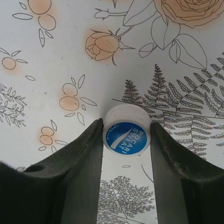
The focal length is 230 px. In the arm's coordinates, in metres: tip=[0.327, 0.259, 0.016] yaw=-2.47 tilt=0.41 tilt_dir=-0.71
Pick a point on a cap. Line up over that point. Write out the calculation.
Cap: pixel (127, 136)
Where the gripper would land: (126, 125)
Gap right in the image ≈ 0.001 m
Gap up in the image ≈ 0.004 m
Image right, in the arm's axes = (cos(yaw), sin(yaw)) = (cos(-2.47), sin(-2.47)) = (-0.783, -0.622)
Image up, in the arm's axes = (-sin(yaw), cos(yaw)) = (0.622, -0.783)
Move = gap right × image right + gap up × image up = 0.001 × (-0.783, -0.622) + 0.004 × (0.622, -0.783) = (0.002, -0.004) m
Goal = tip + move = (0.327, 0.259) + (0.002, -0.004) = (0.329, 0.255) m
Distance to move = √(0.002² + (-0.004)²) = 0.004 m
Lined up before moving (within 0.02 m)? 0.004 < 0.02, so yes
